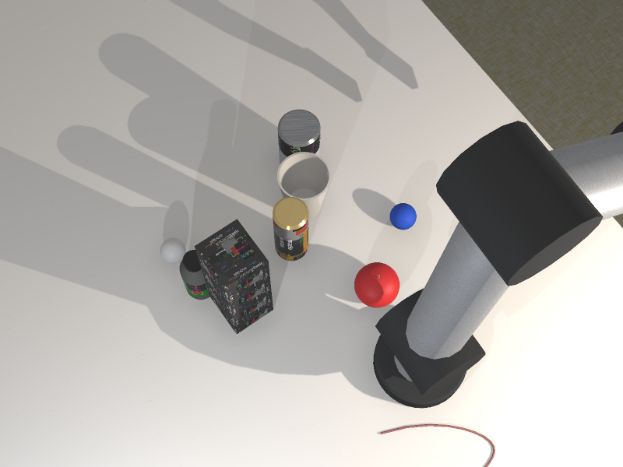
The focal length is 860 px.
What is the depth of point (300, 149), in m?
1.314
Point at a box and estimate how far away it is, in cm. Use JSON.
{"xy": [236, 275], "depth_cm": 112.1}
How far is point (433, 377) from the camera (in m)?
1.122
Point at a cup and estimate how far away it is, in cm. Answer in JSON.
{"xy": [304, 179], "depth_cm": 138.1}
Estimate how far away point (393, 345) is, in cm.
116.3
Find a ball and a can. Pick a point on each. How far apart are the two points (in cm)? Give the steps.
Ball: at (403, 216), depth ≈ 134.6 cm
Can: at (298, 133), depth ≈ 130.9 cm
Offset across the image ≈ 20.7 cm
Depth offset = 134.6 - 130.9 = 3.7 cm
Total distance = sqrt(offset across the image^2 + depth offset^2) = sqrt(20.7^2 + 3.7^2) = 21.0 cm
